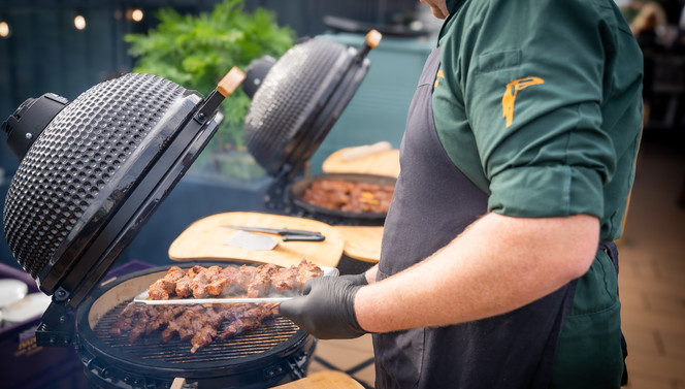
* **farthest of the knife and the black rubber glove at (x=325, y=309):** knife
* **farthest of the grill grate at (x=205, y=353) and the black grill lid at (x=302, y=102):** black grill lid
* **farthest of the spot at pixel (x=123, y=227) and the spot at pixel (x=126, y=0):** spot at pixel (x=126, y=0)
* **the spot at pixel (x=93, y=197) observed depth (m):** 1.3
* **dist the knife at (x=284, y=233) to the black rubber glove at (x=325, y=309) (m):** 0.8
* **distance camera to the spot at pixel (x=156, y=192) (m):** 1.4
